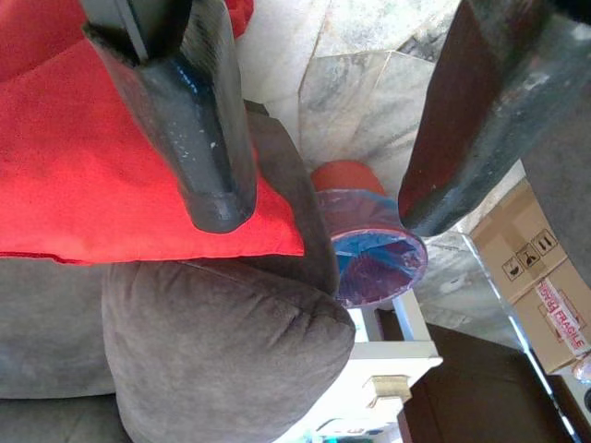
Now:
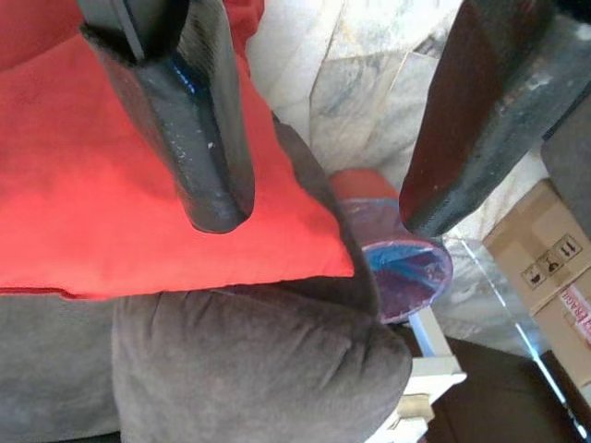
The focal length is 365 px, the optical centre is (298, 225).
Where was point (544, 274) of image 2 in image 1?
[522, 267]
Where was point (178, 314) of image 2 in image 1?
[152, 280]
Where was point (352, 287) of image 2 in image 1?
[311, 267]
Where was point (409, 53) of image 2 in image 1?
[393, 53]
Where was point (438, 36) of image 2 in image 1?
[420, 37]
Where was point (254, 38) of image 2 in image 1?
[243, 37]
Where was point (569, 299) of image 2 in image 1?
[543, 291]
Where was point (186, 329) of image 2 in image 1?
[158, 293]
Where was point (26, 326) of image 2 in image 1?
[31, 290]
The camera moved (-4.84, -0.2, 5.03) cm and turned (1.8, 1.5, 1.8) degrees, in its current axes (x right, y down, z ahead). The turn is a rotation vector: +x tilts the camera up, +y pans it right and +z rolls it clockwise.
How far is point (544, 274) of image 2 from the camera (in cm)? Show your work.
Same point in image 1: (522, 267)
Lens distortion: small
With the camera's turn undone = (522, 267) rotated by (-1.8, -1.5, -1.8) degrees = (511, 271)
Shift in x = 511 − 544 = -33 px
Pixels from centre = 511 − 298 = 213 px
Depth = (focal length × move right − pixels from centre × move ahead) / shift = (365 × (-4.84) − 213 × 5.03) / (-33) = (-1766.6 − 1071.39) / (-33) = -2837.99 / (-33) = 86.0 cm
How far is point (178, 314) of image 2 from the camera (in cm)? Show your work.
Same point in image 1: (152, 280)
Lens distortion: small
With the camera's turn undone = (152, 280) rotated by (-1.8, -1.5, -1.8) degrees = (142, 297)
Shift in x = 142 − 178 = -36 px
Pixels from centre = 142 − 298 = -156 px
Depth = (focal length × move right − pixels from centre × move ahead) / shift = (365 × (-4.84) − (-156) × 5.03) / (-36) = (-1766.6 − (-784.68)) / (-36) = -981.92 / (-36) = 27.3 cm
